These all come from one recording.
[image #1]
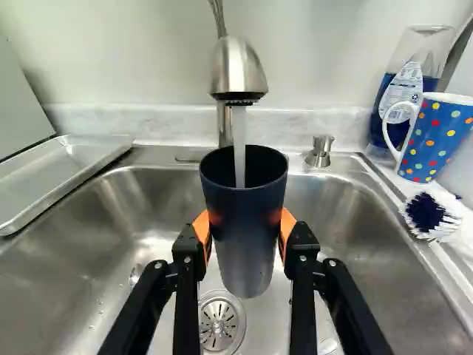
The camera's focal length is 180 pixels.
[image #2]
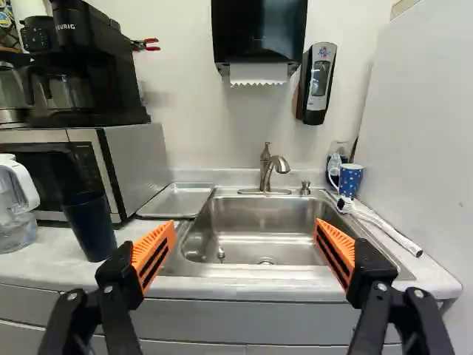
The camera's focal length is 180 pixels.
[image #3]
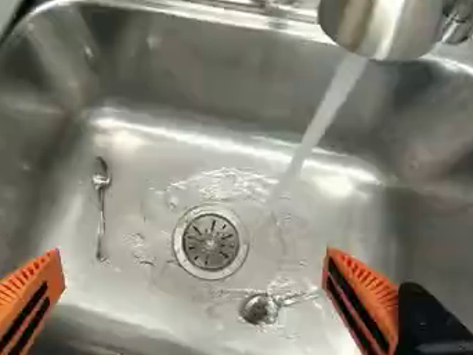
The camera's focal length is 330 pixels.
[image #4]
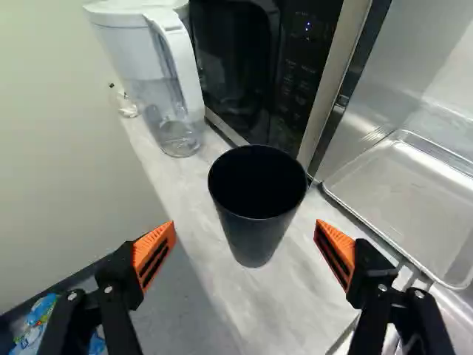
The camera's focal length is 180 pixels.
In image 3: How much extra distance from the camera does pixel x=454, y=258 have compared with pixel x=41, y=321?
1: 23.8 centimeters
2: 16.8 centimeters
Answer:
1
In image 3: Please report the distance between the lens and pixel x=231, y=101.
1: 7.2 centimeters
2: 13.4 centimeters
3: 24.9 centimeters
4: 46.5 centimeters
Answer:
4
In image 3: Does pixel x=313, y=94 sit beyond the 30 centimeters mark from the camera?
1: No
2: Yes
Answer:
2
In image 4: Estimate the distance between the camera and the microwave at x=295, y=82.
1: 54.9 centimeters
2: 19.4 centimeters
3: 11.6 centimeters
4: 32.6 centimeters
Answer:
2
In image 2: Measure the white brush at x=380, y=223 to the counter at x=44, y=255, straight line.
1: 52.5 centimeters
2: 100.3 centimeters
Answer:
2
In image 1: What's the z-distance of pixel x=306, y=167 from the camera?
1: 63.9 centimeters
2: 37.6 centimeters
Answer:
2
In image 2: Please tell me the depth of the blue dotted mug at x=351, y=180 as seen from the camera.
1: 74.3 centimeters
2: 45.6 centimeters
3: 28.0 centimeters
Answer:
1
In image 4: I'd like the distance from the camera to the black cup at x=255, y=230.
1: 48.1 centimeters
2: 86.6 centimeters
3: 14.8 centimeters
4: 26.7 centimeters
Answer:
3
